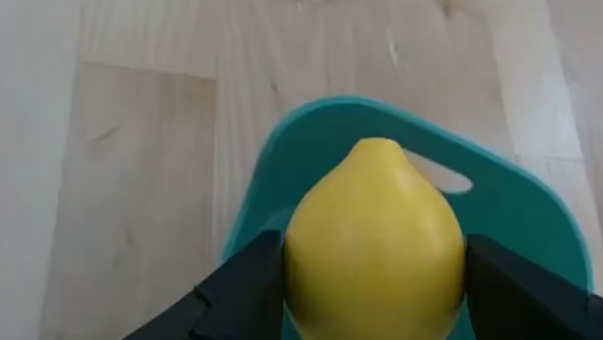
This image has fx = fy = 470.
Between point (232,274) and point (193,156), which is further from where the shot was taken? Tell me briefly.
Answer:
I'd go with point (193,156).
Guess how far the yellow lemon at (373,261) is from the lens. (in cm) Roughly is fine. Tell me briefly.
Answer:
9 cm or so.
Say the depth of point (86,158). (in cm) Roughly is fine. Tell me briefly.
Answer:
Roughly 16 cm from the viewpoint.
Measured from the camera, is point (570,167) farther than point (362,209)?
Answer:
yes
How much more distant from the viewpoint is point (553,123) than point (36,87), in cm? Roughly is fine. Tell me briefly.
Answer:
Approximately 7 cm.
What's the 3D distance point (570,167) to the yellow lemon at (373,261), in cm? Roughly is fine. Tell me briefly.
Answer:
Roughly 18 cm in a straight line.
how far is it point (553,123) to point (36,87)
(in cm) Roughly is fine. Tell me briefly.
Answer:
That's roughly 23 cm.
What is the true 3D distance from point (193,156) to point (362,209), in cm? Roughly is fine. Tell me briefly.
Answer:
Estimated: 9 cm.
